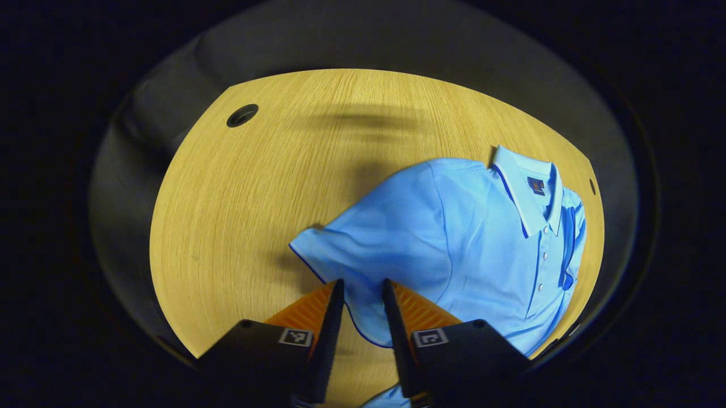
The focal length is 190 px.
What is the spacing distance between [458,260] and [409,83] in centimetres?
27.9

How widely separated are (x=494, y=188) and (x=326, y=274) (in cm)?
19.0

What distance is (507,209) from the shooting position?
15.0 centimetres

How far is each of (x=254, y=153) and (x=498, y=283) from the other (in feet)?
1.000

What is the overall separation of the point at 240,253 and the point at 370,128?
0.645ft

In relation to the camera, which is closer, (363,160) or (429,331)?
(429,331)

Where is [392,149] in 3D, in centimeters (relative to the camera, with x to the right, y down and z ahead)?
(3.0, -6.7, 17.5)

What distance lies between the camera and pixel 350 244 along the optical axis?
0.474 ft

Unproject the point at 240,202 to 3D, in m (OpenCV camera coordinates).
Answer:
(-0.124, -0.006, 0.153)

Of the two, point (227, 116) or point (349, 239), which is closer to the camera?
point (349, 239)

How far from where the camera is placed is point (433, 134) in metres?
0.182

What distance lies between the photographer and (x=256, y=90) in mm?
212

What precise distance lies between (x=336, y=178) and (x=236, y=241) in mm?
121

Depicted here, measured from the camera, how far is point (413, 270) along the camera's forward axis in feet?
0.455

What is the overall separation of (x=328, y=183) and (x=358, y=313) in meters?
0.132

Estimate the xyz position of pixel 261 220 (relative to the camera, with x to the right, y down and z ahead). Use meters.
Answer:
(-0.093, 0.013, 0.149)

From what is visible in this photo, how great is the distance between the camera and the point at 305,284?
0.446ft

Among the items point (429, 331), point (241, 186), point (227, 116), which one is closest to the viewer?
point (429, 331)

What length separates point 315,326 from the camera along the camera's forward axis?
0.240 ft

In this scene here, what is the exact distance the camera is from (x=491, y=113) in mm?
203

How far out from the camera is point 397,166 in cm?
16.9

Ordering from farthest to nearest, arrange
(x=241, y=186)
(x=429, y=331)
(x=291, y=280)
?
1. (x=241, y=186)
2. (x=291, y=280)
3. (x=429, y=331)

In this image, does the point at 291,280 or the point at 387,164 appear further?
the point at 387,164
